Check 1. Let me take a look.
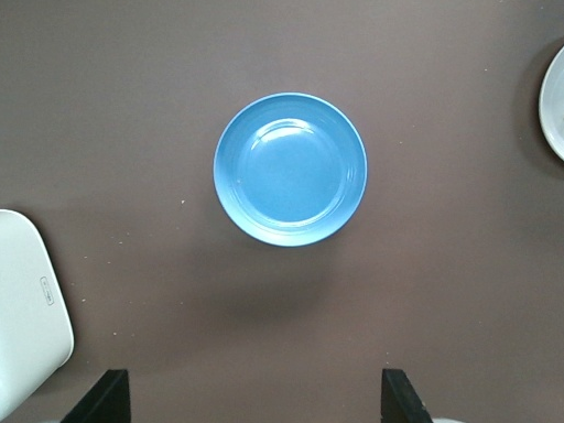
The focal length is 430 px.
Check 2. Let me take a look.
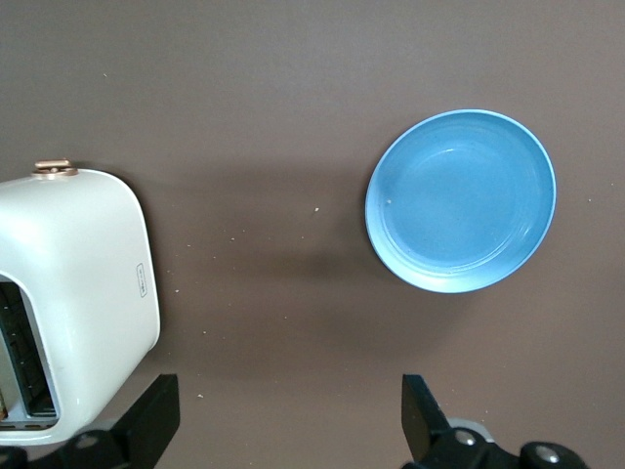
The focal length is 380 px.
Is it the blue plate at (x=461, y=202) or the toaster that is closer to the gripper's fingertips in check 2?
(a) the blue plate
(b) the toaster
(b) the toaster
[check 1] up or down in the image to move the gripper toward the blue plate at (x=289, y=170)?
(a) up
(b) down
(a) up
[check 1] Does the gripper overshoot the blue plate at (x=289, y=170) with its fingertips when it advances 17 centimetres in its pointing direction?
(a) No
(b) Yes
(a) No
